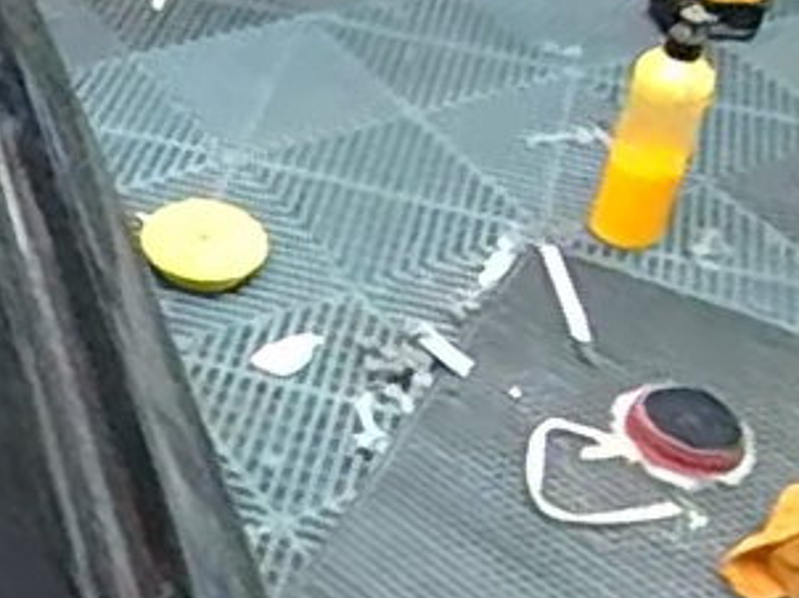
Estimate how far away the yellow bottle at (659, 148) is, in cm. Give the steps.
Endpoints: (679, 56), (618, 251)
True size ≈ 19.1 cm
Size in pixels = √((679 − 618)² + (251 − 56)²) = 204 px
Focal length ≈ 1530 px
Depth = focal length × true size / size in pixels = 1530 × 19.1 / 204 = 143.3 cm
